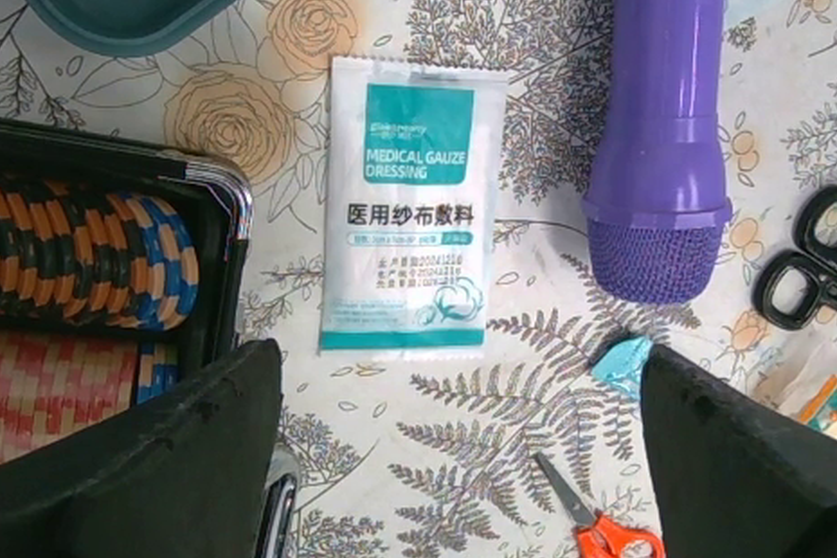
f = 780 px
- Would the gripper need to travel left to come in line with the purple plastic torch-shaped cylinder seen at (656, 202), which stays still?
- No.
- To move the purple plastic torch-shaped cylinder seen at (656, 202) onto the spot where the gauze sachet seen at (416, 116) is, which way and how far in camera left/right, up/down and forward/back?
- Left by 76 mm; up by 29 mm; forward by 10 mm.
